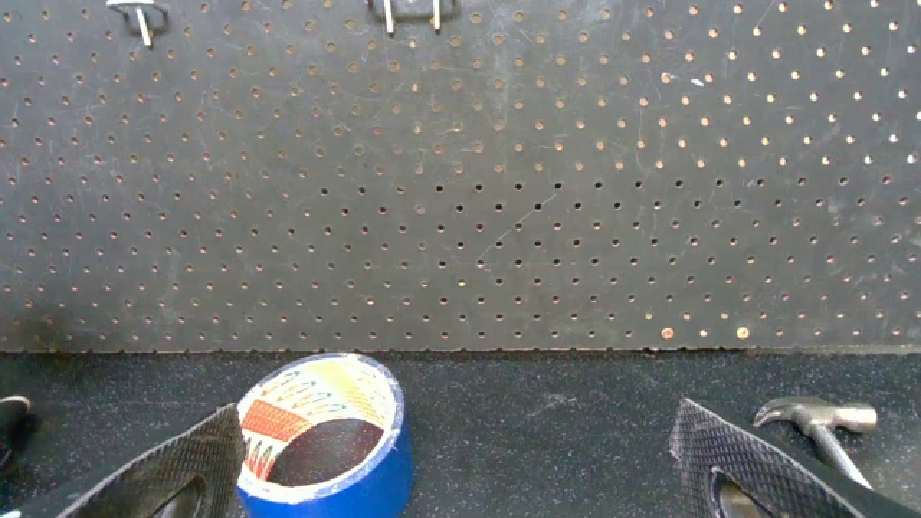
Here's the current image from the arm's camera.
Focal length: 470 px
Q: Gripper-frame vertical error to the blue tape roll?
A: 113 mm down
Q: How far is the hammer @ (816,416) from the fingertips, broken down into sideways, up-down and forward-back?
A: 198 mm to the right, 125 mm down, 120 mm forward
Q: Forward gap along the tool axis between gripper tips and the blue tape roll?
A: Approx. 61 mm
